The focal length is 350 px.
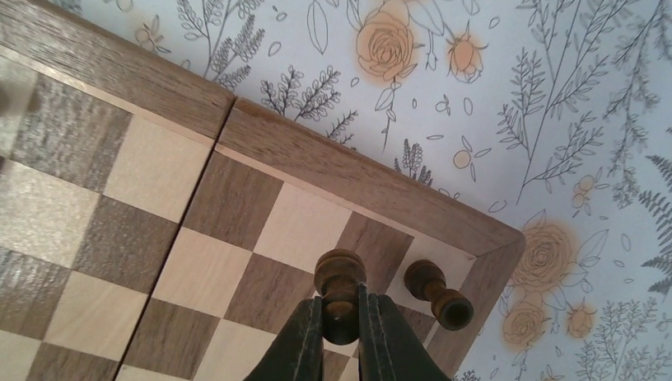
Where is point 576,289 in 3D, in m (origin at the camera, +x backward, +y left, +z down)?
(-0.205, -0.141, 0.058)

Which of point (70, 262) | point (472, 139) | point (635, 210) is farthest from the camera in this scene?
point (635, 210)

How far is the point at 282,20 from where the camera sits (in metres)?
0.145

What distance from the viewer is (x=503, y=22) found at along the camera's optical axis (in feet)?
0.535

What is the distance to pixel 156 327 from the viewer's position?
0.138 meters

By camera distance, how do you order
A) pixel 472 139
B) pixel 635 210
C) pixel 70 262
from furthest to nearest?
pixel 635 210, pixel 472 139, pixel 70 262

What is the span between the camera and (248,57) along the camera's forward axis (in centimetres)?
14.6

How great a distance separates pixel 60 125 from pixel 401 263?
13.6 cm

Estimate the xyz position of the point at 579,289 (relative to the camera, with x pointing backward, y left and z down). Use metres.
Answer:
(-0.205, -0.144, 0.059)

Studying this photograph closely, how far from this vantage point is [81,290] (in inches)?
5.11

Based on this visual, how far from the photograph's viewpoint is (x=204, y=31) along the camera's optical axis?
141 millimetres

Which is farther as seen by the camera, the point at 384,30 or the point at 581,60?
the point at 581,60

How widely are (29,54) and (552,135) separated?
221 mm

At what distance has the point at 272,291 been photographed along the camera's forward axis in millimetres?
143

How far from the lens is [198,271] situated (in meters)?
0.136

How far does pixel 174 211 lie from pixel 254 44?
0.074 m

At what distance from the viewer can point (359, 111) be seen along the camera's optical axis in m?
0.160

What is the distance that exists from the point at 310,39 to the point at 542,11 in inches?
4.42

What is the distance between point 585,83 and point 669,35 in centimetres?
5.3

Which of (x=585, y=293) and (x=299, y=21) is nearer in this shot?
(x=299, y=21)

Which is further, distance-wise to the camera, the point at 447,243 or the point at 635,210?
the point at 635,210

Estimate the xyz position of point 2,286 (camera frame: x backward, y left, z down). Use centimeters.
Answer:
(-12.5, 11.8, 3.4)
